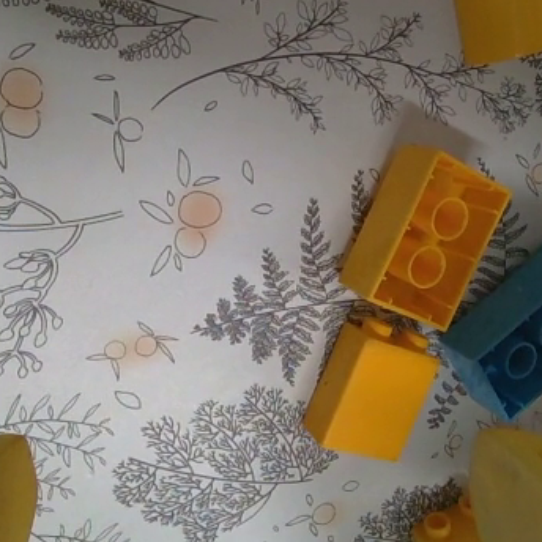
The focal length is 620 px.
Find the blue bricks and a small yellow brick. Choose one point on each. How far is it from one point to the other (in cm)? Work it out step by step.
Blue bricks: at (538, 323), depth: about 20.5 cm
Small yellow brick: at (369, 389), depth: about 19.5 cm
Difference in the image plane: about 6.2 cm
Depth difference = 20.5 - 19.5 = 1.0 cm
Distance = sqrt(difference in the image plane^2 + depth difference^2) = sqrt(6.2^2 + 1.0^2) = 6.3 cm
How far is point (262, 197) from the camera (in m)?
0.185
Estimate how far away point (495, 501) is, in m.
0.086
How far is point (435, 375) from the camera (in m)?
0.222
